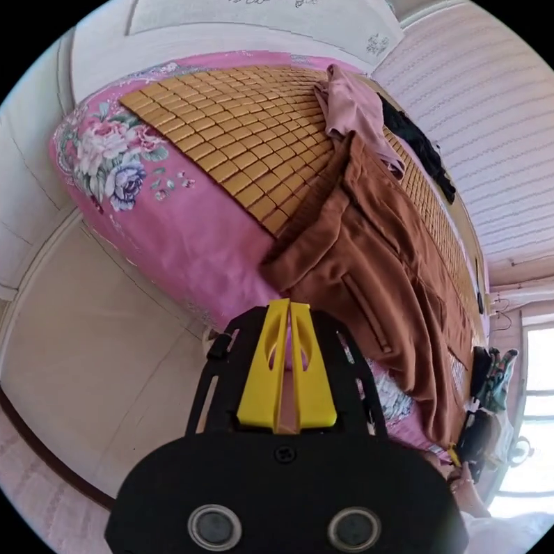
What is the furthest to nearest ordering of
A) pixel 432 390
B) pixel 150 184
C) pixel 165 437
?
pixel 165 437, pixel 432 390, pixel 150 184

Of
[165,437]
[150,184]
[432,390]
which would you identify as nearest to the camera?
[150,184]

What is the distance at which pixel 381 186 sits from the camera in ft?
1.40

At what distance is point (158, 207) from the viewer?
0.749 feet

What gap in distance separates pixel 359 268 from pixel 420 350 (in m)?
0.26

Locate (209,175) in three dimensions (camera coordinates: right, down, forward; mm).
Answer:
(-98, -148, 257)

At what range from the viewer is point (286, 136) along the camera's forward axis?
0.35 metres

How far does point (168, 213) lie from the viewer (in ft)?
0.76

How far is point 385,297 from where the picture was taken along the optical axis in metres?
0.29

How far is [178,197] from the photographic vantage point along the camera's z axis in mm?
239

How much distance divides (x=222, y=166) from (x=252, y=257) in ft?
0.48

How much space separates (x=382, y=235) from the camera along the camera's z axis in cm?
36.0

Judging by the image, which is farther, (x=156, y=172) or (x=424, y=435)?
(x=424, y=435)

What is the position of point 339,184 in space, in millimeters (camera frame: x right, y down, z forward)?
(109, -169, 325)

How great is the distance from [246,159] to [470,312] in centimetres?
128.8

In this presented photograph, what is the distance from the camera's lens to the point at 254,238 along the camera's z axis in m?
0.27

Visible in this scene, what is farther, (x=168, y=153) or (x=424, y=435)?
(x=424, y=435)

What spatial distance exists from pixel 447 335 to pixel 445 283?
19.5 cm

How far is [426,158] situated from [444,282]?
2.571ft

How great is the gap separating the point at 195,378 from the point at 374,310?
2.311ft

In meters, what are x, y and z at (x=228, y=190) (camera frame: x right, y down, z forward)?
(-0.070, -0.124, 0.264)

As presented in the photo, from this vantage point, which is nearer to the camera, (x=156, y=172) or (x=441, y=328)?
(x=156, y=172)

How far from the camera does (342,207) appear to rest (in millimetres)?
316
